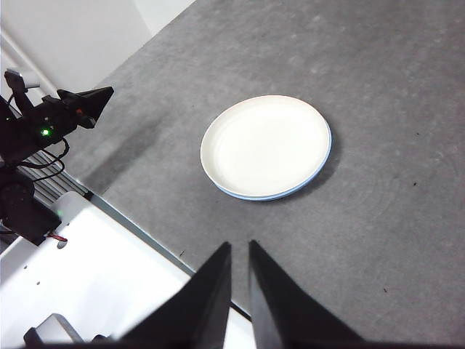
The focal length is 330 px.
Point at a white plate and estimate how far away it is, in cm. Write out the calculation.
Pixel: (267, 145)
Edge pixels: (208, 176), (323, 118)
Span in pixels = √((323 - 208)² + (176 - 118)²) = 129 px
Actual span ≈ 19.7 cm
Distance from the camera = focal length × actual span / span in pixels = 330 × 19.7 / 129 = 50.4 cm
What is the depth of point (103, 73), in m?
1.501
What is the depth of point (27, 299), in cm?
49.8
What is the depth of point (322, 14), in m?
0.720
